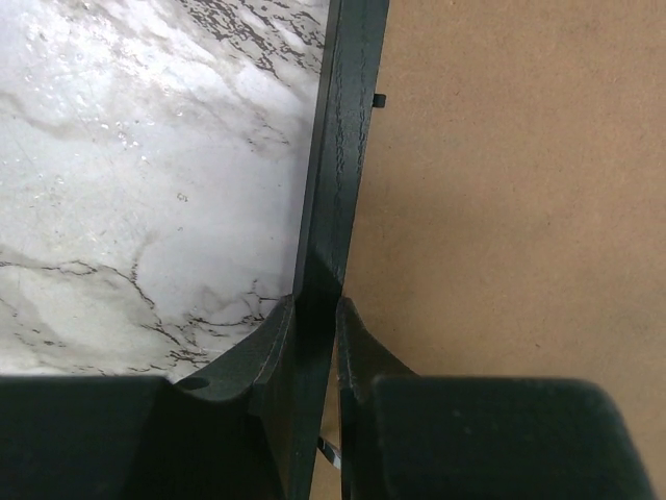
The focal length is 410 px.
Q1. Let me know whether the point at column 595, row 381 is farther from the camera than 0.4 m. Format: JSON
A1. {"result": false}

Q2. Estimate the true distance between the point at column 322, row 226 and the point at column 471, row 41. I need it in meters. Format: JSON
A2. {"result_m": 0.083}

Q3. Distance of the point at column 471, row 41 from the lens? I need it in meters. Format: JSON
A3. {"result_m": 0.140}

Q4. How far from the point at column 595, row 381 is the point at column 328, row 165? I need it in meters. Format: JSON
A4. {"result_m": 0.182}

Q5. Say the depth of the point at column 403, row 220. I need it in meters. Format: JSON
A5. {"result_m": 0.151}

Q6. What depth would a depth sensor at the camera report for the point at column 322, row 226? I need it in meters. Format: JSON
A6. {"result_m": 0.138}

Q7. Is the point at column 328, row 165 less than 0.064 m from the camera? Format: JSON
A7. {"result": false}

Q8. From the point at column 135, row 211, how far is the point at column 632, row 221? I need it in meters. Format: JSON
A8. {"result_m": 0.205}

